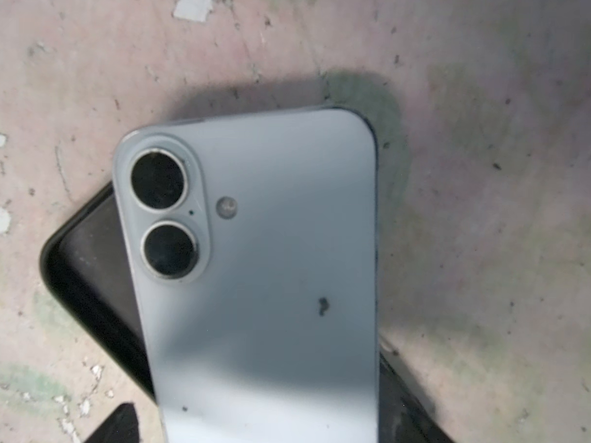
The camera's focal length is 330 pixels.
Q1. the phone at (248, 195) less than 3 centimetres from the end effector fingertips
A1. no

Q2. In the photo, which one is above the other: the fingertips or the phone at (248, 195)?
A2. the phone at (248, 195)

